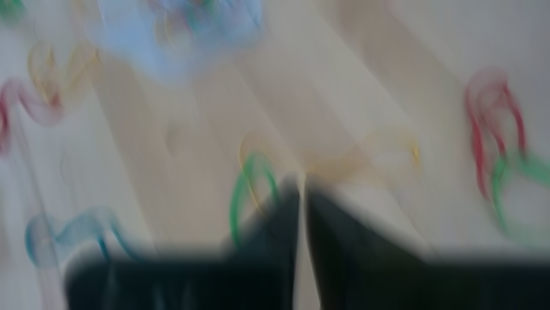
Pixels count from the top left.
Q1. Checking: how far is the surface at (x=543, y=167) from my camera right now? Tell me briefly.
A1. About 7.3 inches.

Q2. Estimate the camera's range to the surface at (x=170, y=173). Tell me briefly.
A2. Looks like 9.7 inches.

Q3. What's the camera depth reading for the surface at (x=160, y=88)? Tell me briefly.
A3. Looks like 10.8 inches.

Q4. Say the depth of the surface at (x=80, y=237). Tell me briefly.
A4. The depth is 9.9 inches.

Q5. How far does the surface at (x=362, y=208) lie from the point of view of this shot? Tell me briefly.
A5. Maybe 8.1 inches.

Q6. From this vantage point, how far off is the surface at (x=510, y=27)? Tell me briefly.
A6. The depth is 8.4 inches.

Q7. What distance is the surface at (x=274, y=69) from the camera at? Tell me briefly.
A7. 9.9 inches from the camera.

